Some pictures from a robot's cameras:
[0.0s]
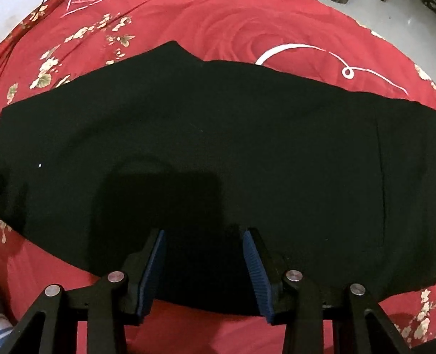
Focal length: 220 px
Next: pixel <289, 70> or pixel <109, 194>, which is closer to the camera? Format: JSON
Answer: {"result": "pixel <109, 194>"}
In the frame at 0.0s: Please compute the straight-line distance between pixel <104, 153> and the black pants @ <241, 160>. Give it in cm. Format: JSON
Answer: {"result_cm": 12.4}
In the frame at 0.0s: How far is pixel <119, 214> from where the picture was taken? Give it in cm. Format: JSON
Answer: {"result_cm": 16.5}
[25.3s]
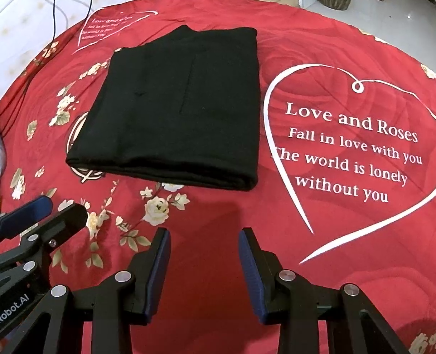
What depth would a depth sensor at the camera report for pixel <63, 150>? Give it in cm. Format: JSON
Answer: {"result_cm": 25.9}
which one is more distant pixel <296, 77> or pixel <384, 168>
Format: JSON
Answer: {"result": "pixel <296, 77>"}
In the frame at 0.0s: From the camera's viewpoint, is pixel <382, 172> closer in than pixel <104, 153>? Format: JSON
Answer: {"result": true}
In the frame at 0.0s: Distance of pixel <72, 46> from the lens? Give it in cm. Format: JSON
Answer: {"result_cm": 26.2}
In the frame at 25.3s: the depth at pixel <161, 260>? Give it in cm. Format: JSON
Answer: {"result_cm": 9.4}
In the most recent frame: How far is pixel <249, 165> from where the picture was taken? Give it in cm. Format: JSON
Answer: {"result_cm": 16.4}
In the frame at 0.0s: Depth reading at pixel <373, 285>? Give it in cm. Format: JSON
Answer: {"result_cm": 12.1}
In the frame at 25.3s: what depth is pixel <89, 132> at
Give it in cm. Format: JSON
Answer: {"result_cm": 21.5}
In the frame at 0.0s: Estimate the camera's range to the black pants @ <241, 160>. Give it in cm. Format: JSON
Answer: {"result_cm": 16.7}
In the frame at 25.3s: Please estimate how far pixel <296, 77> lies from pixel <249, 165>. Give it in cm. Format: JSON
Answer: {"result_cm": 13.0}
